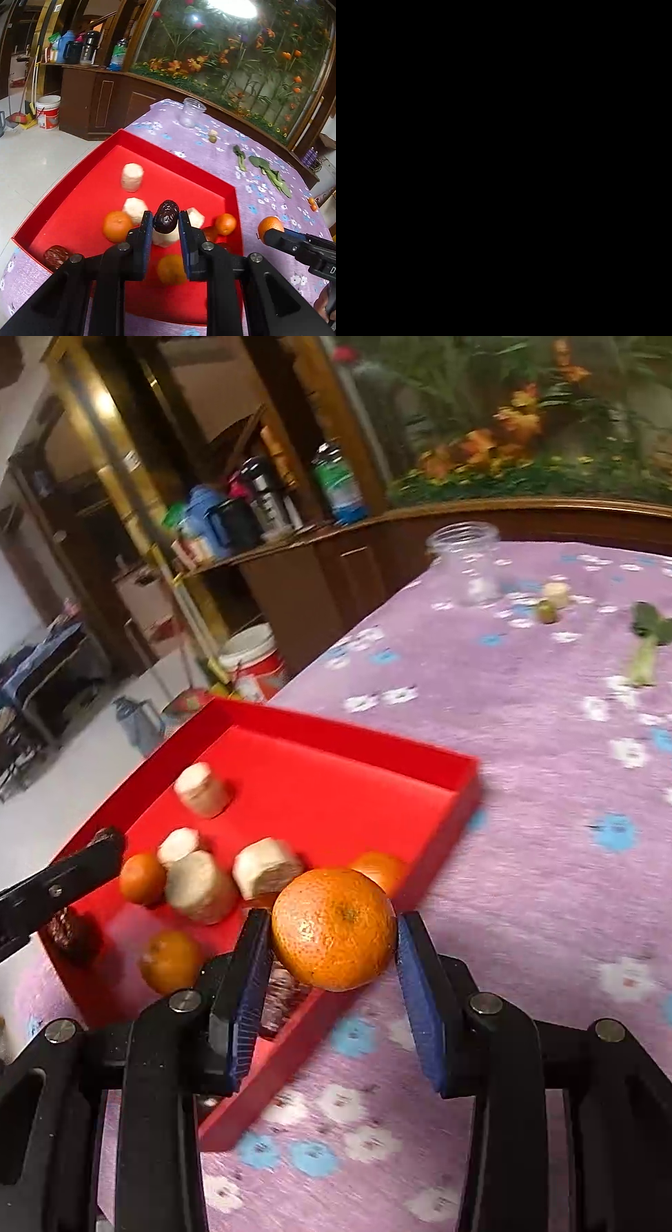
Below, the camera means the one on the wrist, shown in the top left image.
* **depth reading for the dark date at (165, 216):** 11.6 cm.
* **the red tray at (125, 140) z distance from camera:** 26.8 cm.
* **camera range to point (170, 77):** 123.1 cm.
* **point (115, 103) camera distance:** 138.0 cm.
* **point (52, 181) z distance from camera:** 97.5 cm.
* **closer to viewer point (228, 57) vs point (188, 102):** Point (188, 102).
